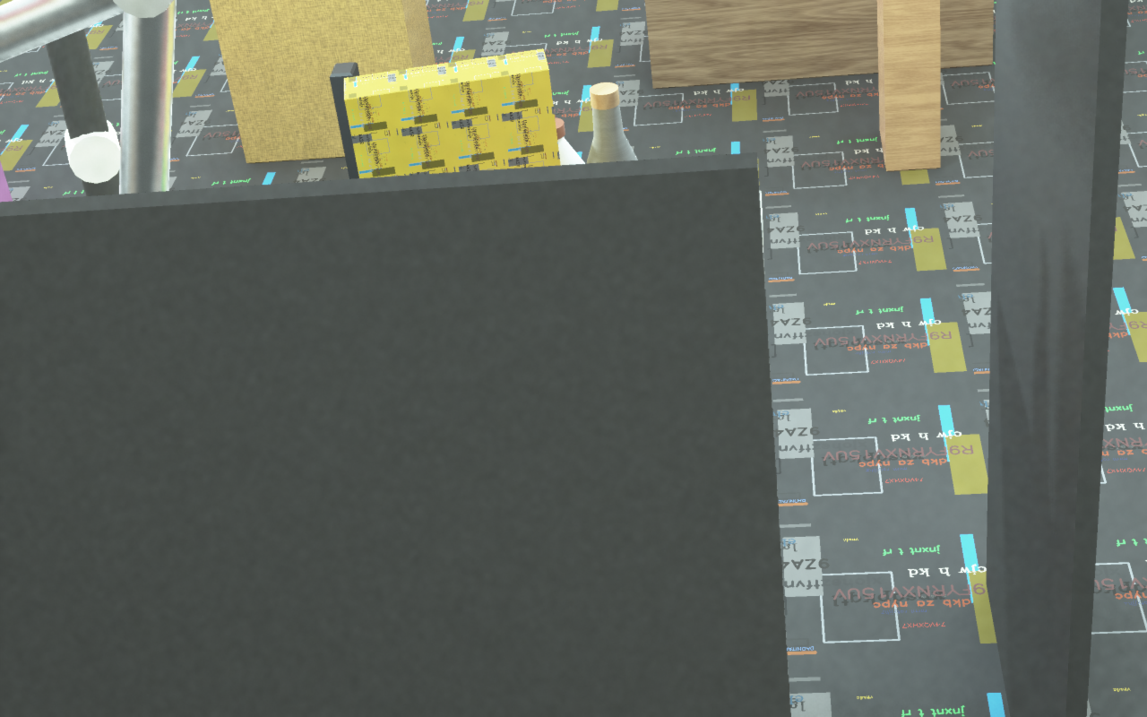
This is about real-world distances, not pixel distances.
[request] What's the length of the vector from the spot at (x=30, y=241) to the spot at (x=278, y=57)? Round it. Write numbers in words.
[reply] two hundred sixty centimetres
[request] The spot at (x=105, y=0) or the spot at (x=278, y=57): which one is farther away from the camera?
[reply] the spot at (x=278, y=57)
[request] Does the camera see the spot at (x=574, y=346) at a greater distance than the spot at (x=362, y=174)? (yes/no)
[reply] no
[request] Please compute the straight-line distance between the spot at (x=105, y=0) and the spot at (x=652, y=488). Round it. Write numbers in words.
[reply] seventy-one centimetres
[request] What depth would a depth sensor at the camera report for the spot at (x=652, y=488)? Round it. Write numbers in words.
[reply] one hundred twenty-five centimetres
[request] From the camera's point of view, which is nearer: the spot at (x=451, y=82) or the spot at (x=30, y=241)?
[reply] the spot at (x=30, y=241)
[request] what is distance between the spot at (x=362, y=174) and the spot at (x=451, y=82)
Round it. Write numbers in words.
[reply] thirteen centimetres
